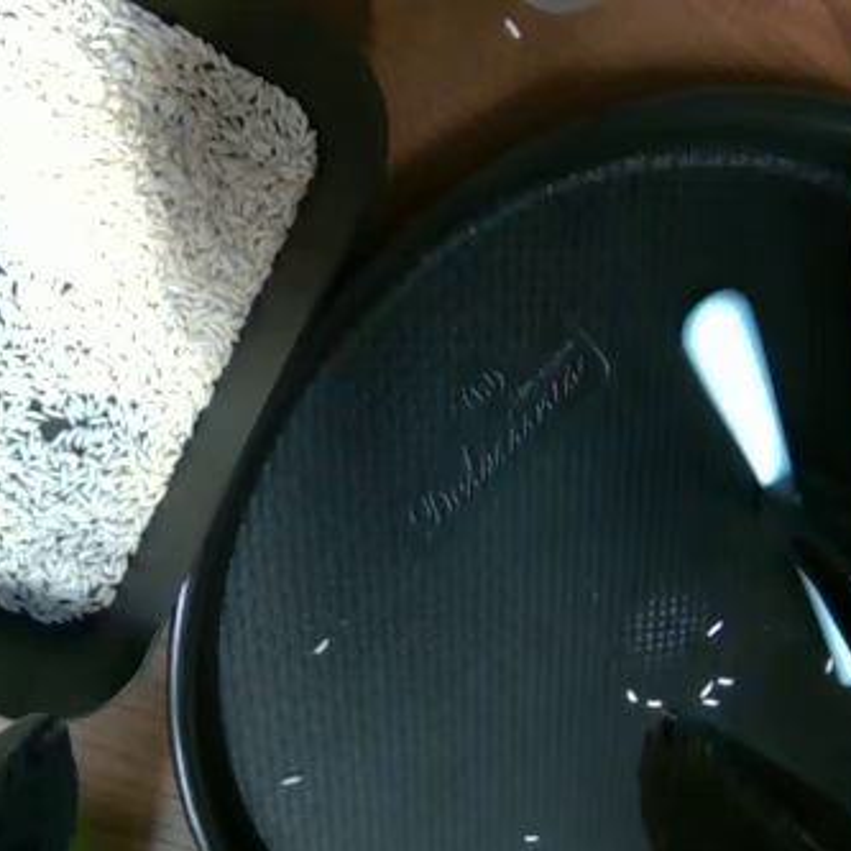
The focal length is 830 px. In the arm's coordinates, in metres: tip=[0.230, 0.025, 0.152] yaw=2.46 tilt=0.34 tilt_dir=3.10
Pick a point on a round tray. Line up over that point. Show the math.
Round tray: pixel (302, 512)
Spot straight below the gripper: (214, 447)
Gap right in the image ~ 0.026 m
Gap up in the image ~ -0.023 m
Image right, in the arm's axes = (cos(yaw), sin(yaw)) = (cos(2.46), sin(2.46)) = (-0.777, 0.630)
Image up, in the arm's axes = (-sin(yaw), cos(yaw)) = (-0.630, -0.777)
Move = gap right * image right + gap up * image up = 0.026 * (-0.777, 0.630) + (-0.023) * (-0.630, -0.777) = (-0.006, 0.034) m
New position = tip + move = (0.230, 0.025) + (-0.006, 0.034) = (0.224, 0.059) m
Length of the move = sqrt((-0.006)**2 + 0.034**2) = 0.035 m
Lined up already (within 0.02 m)? 0.035 >= 0.02, so no
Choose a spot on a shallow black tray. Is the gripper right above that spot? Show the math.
Shallow black tray: pixel (279, 333)
Spot straight below the gripper: (214, 447)
Gap right in the image ~ 0.020 m
Gap up in the image ~ 0.033 m
Image right, in the arm's axes = (cos(yaw), sin(yaw)) = (cos(2.46), sin(2.46)) = (-0.777, 0.630)
Image up, in the arm's axes = (-sin(yaw), cos(yaw)) = (-0.630, -0.777)
Move = gap right * image right + gap up * image up = 0.020 * (-0.777, 0.630) + 0.033 * (-0.630, -0.777) = (-0.036, -0.013) m
New position = tip + move = (0.230, 0.025) + (-0.036, -0.013) = (0.194, 0.012) m
Length of the move = sqrt((-0.036)**2 + (-0.013)**2) = 0.038 m
Lined up (within 0.02 m)? 0.038 >= 0.02, so no
